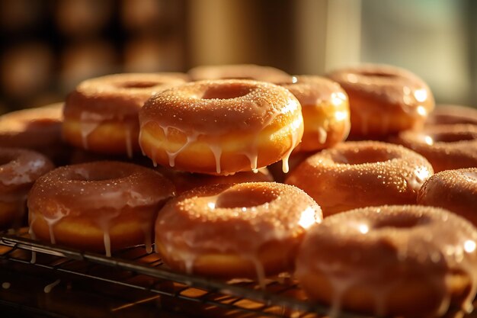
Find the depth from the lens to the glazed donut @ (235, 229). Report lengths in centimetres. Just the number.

46.3

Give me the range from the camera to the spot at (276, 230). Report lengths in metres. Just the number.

0.464

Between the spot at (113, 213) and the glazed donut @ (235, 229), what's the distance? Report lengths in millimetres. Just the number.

89

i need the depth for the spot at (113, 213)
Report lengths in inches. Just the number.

20.3

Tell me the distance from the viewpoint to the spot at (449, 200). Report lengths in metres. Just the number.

0.492

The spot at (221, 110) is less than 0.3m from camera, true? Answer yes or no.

no

